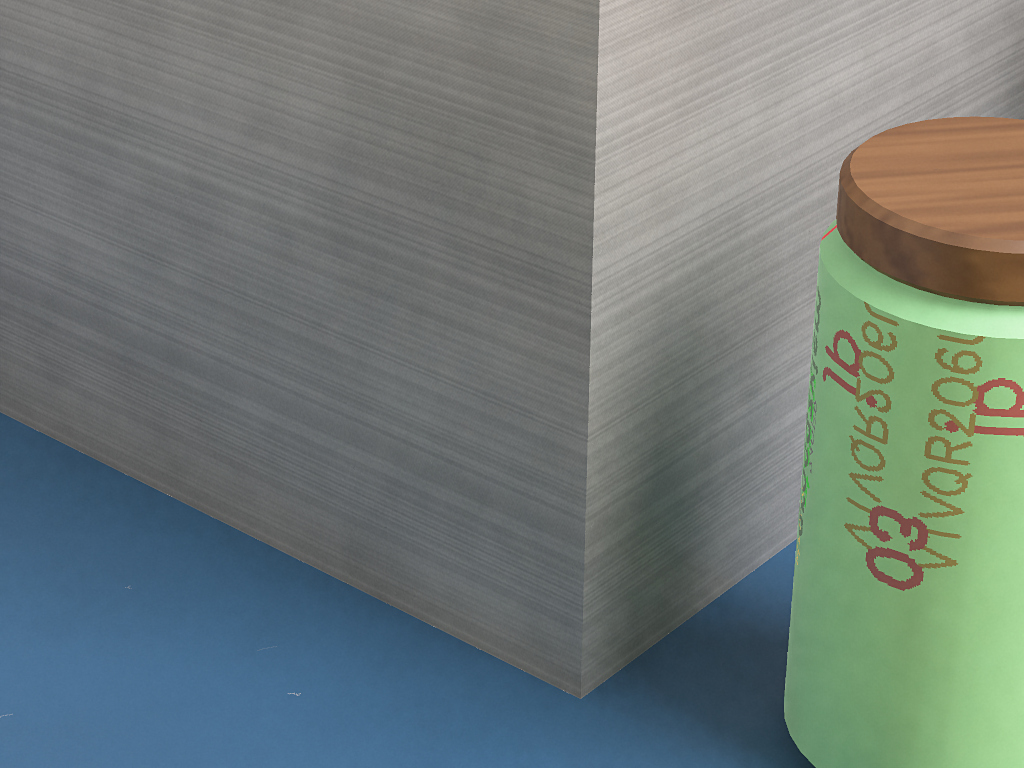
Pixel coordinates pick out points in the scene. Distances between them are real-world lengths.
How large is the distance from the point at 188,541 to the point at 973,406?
0.828ft

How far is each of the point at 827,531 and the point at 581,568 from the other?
0.071 meters

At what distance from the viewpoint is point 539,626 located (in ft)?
1.949

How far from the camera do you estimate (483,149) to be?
1.784 ft

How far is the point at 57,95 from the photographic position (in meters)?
0.642

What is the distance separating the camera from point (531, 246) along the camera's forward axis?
1.790 feet

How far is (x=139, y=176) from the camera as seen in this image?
24.86 inches

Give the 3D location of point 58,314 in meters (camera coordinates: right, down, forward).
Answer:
(-0.132, -0.020, 0.680)

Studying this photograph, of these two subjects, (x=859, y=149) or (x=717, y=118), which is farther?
(x=717, y=118)

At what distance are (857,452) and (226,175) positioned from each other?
0.621 ft

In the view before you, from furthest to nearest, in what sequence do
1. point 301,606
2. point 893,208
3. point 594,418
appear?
point 301,606, point 594,418, point 893,208

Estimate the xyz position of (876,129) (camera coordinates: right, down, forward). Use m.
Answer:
(0.097, -0.067, 0.621)

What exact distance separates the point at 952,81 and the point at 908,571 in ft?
0.598

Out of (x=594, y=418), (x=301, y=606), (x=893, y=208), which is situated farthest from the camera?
(x=301, y=606)

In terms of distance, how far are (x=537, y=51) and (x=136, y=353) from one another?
192 millimetres

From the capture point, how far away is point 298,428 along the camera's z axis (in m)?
0.628

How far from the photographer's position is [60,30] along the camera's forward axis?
0.630 meters

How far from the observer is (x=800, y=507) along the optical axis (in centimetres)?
55.1

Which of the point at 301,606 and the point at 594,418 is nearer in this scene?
the point at 594,418

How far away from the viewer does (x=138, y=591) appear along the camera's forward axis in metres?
0.635

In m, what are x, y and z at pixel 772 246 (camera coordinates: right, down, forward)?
(0.066, -0.035, 0.597)

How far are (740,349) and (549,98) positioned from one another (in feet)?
0.351

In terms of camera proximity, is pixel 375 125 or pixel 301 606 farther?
pixel 301 606
